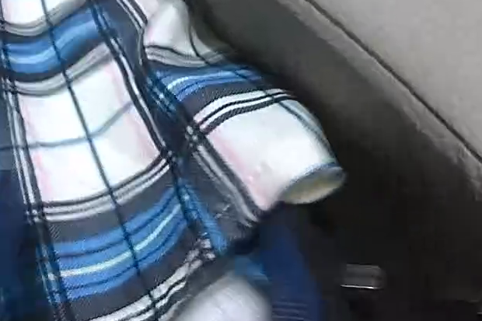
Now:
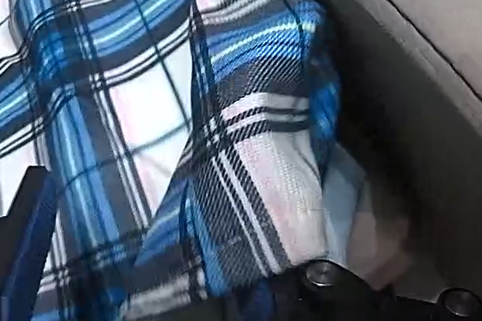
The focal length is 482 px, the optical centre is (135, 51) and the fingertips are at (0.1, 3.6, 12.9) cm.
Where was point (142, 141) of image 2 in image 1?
[59, 150]
